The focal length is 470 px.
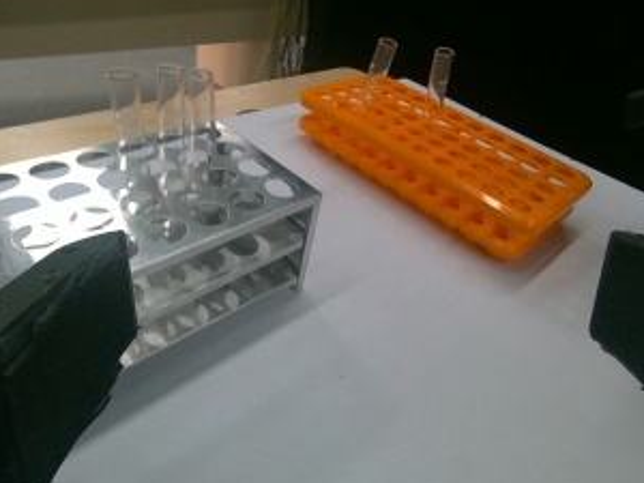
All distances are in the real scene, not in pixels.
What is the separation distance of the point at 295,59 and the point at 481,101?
2.901 feet

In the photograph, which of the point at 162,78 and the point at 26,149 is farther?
the point at 26,149

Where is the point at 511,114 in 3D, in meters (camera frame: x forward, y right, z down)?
(1.185, 0.481, -0.322)

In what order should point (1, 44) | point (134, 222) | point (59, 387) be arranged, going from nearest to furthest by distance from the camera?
point (59, 387) → point (134, 222) → point (1, 44)

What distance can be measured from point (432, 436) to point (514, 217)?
0.549ft

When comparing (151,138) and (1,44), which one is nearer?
(151,138)

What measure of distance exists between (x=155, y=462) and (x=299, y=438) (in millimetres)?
65

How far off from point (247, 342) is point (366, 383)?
6.9 centimetres

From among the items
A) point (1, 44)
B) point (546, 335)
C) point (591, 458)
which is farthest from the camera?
point (1, 44)

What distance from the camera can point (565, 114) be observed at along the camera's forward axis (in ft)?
3.56

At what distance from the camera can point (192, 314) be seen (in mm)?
240

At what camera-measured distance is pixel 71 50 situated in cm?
140.0

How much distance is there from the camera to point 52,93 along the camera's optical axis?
6.244 ft

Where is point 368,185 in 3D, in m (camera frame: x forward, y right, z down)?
(0.415, 0.041, -0.050)

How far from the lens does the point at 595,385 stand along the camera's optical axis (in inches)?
11.10

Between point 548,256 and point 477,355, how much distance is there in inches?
5.58

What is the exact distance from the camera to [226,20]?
1671mm

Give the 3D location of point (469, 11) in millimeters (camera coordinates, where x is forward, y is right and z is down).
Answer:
(1198, 378, -592)

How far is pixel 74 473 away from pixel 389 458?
0.460ft

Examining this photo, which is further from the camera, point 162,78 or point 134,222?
point 162,78

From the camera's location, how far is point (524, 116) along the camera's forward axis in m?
1.16

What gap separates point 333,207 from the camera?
38.1 cm

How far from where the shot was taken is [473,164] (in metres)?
0.38
